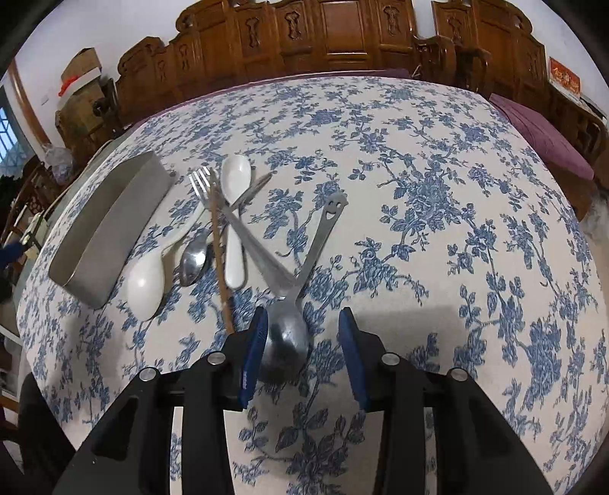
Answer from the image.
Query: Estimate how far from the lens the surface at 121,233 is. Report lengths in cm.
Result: about 20.2 cm
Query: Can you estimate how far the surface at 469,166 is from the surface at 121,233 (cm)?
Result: about 39.7 cm
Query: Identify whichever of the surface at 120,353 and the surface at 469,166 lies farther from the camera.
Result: the surface at 469,166
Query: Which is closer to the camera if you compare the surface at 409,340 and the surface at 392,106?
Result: the surface at 409,340
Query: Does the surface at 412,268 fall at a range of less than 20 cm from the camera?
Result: yes
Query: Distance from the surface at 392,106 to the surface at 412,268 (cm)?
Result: about 30.2 cm
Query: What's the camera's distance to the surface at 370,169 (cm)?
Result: about 21.8 cm
